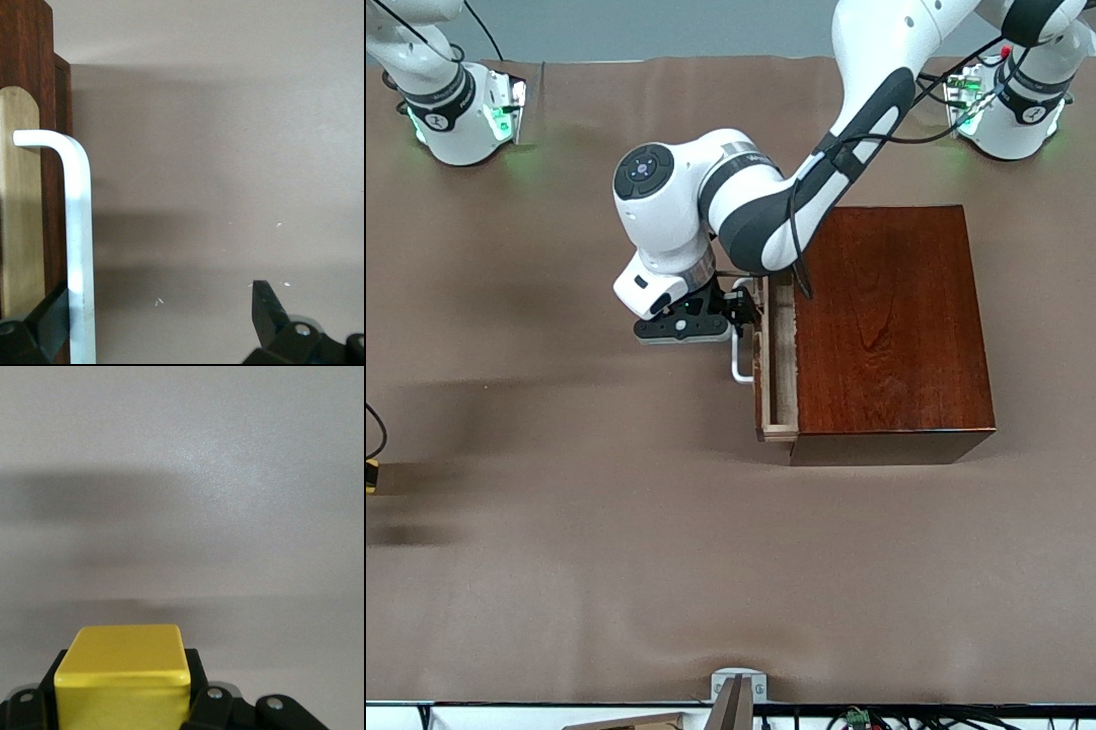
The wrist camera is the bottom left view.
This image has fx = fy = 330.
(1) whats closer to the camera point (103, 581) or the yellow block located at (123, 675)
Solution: The yellow block located at (123, 675).
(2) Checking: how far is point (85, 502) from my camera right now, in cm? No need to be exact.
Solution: 18cm.
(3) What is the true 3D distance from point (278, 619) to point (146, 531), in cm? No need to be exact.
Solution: 10cm.
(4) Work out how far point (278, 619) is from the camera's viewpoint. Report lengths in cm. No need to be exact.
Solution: 21cm.
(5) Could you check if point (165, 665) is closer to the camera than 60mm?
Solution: No.
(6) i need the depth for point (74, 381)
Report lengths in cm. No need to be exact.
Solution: 17cm.
